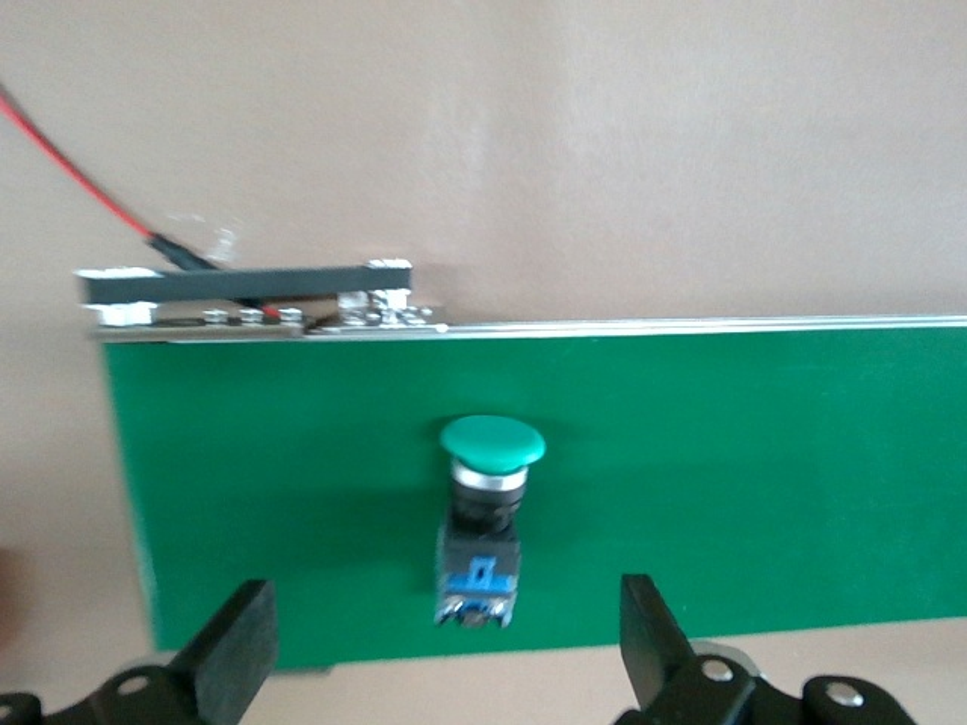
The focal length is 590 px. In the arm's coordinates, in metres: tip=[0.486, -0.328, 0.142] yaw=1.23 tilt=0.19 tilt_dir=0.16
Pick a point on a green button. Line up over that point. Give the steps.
Green button: at (491, 444)
Where the gripper would land: (444, 471)
Gap right in the image ≈ 0.018 m
Gap up in the image ≈ 0.016 m
Image right, in the arm's axes = (cos(yaw), sin(yaw)) = (cos(1.23), sin(1.23)) = (0.334, 0.942)
Image up, in the arm's axes = (-sin(yaw), cos(yaw)) = (-0.942, 0.334)
Move = gap right * image right + gap up * image up = 0.018 * (0.334, 0.942) + 0.016 * (-0.942, 0.334) = (-0.009, 0.022) m
New position = tip + move = (0.486, -0.328) + (-0.009, 0.022) = (0.477, -0.306) m
Length of the move = sqrt((-0.009)^2 + 0.022^2) = 0.024 m
Lined up to begin with (within 0.02 m)? 0.024 >= 0.02, so no
